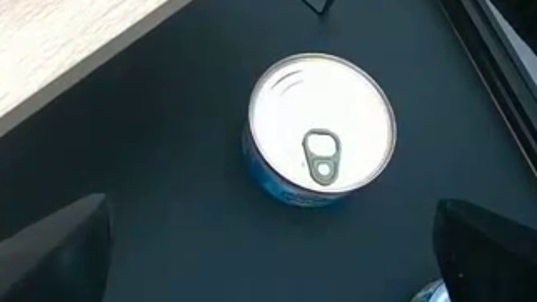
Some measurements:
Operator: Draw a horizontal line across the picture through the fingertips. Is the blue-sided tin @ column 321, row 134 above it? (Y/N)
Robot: Y.
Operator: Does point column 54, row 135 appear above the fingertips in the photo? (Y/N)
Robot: Y.
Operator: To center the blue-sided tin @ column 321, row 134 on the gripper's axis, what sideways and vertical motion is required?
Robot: Right: 4.3 centimeters, down: 5.4 centimeters.
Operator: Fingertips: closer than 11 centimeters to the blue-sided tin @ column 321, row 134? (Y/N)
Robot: N.
